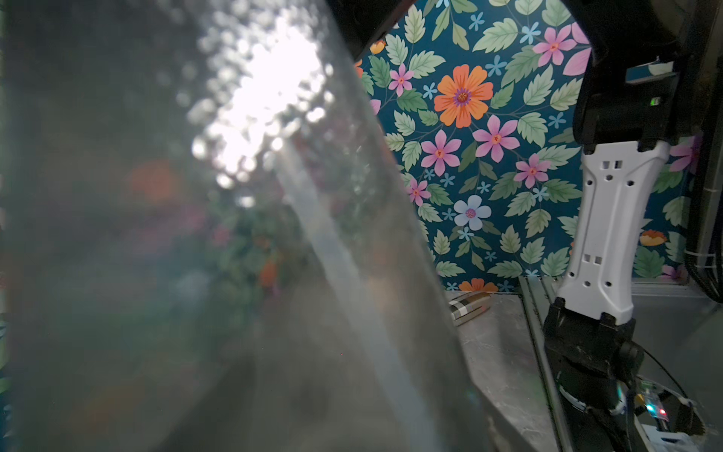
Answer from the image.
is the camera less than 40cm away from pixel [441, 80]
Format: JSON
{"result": false}

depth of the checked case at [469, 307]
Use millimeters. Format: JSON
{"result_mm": 535}

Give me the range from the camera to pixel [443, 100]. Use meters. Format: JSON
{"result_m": 0.566}

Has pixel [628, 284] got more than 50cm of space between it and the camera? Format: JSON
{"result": false}

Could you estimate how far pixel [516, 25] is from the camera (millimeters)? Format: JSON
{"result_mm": 483}

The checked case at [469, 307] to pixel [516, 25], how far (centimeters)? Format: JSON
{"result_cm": 52.9}

